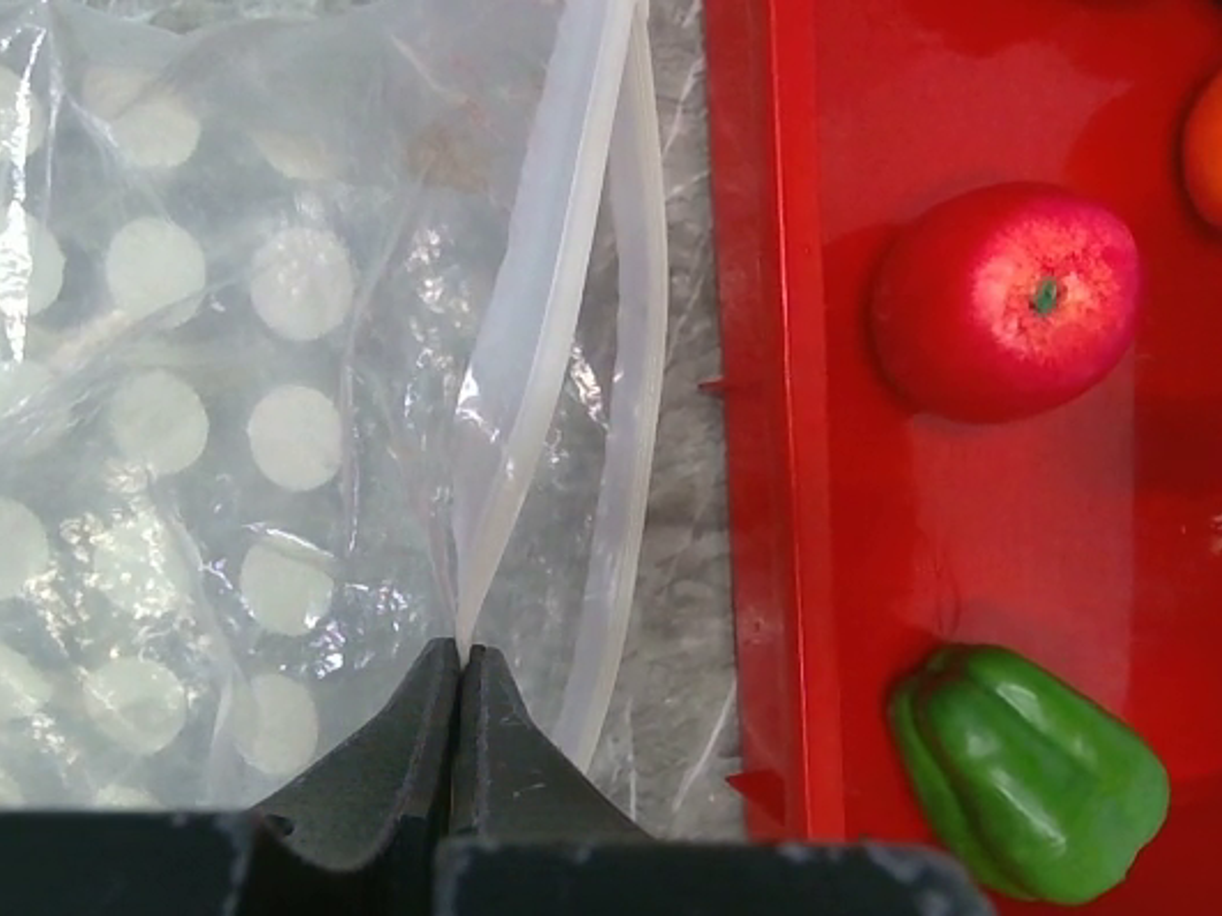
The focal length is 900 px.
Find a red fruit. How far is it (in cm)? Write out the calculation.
Pixel: (1006, 293)
Endpoints: (1006, 185), (1006, 420)
Size in pixels = 420 - 185 = 235 px
True size ~ 7.2 cm
Depth = focal length * true size / size in pixels = 900 * 7.2 / 235 = 27.6 cm
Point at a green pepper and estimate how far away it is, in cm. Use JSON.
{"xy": [1039, 788], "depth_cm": 29.8}
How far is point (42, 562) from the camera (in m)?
0.285
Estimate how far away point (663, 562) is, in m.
0.329
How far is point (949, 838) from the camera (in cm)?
33.0
